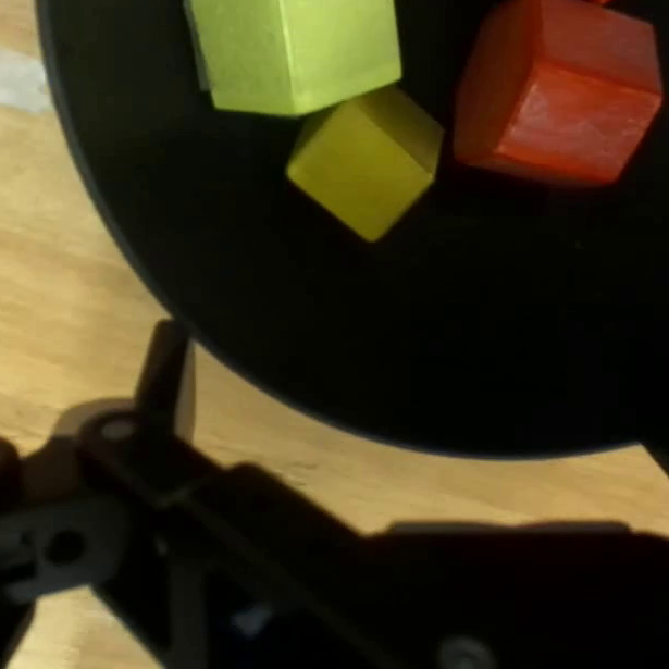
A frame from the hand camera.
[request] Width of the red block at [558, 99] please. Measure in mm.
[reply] 41 millimetres
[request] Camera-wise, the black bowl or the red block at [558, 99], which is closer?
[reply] The red block
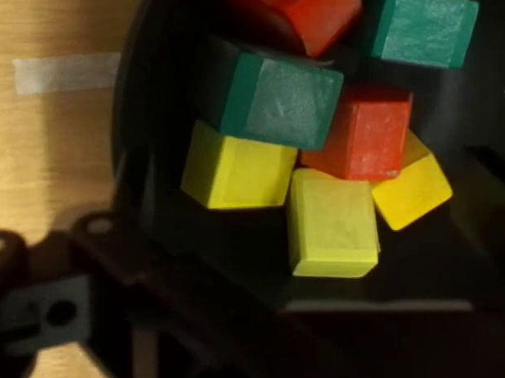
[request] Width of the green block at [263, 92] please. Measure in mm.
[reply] 28 millimetres
